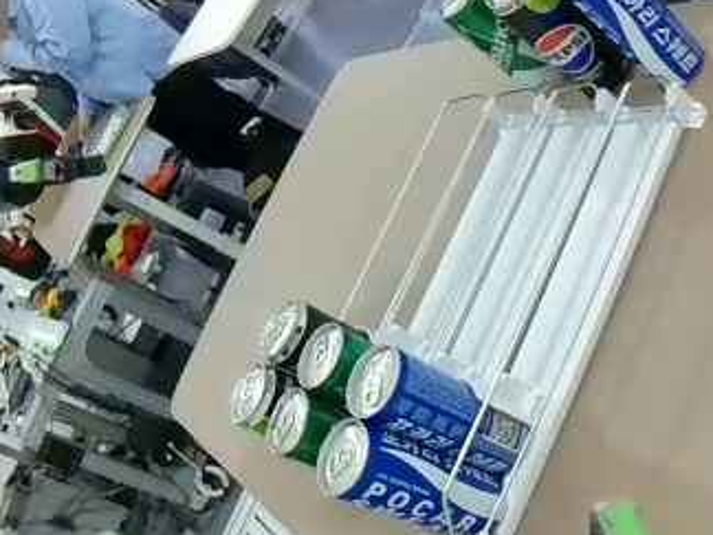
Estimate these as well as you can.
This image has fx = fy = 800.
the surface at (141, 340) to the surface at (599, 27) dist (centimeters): 283.3
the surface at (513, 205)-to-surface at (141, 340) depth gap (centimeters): 246.1
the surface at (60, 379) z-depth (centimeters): 251.7
